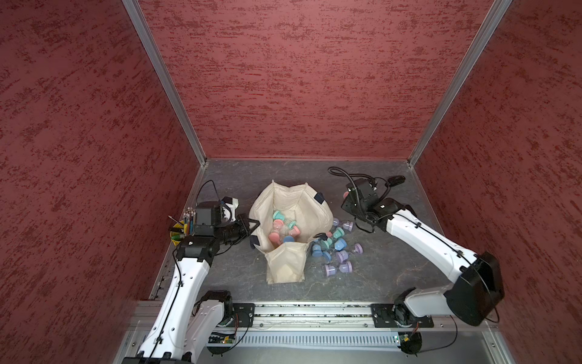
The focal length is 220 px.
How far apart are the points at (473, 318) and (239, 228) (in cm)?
58.6
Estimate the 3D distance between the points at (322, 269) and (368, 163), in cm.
64.2
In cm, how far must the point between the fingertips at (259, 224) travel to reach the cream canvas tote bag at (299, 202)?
25.5
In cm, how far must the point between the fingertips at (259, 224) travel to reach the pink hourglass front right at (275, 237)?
14.2
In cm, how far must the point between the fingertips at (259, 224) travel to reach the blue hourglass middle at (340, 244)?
35.3
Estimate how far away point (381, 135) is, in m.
1.13
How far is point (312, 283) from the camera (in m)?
0.82
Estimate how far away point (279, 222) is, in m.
0.95
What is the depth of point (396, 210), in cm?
56.5
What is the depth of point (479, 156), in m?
0.82
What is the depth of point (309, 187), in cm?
82.4
